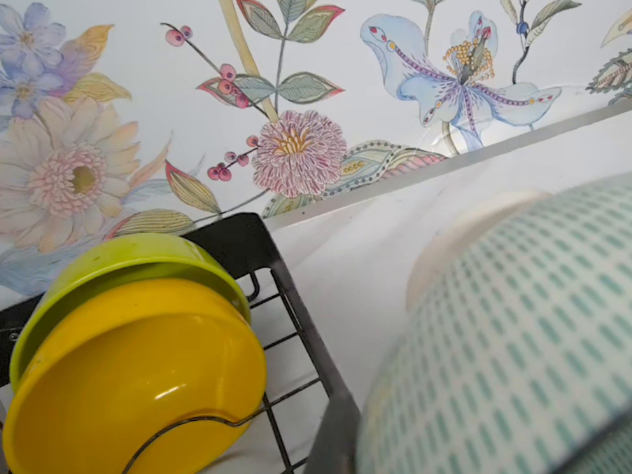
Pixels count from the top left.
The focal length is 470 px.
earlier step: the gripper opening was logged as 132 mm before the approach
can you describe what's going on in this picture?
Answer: a yellow bowl and a lime green bowl sit in a black wire rack on the left. a blurry, pale object with green dashes fills the right side up close, and a colorful floral pattern runs along the back.
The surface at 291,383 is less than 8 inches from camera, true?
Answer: Nope
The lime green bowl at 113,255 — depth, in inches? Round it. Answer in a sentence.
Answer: The lime green bowl at 113,255 is at a depth of 10 inches.
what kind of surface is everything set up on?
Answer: it's a pale, whitish surface that looks like a counter or tabletop.
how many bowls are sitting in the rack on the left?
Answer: there are two bowls in the rack.
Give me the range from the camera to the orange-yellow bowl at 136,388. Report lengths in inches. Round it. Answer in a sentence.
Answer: The image puts the orange-yellow bowl at 136,388 at a depth of 11 inches.
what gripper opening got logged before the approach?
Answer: it was logged as 132 mm.
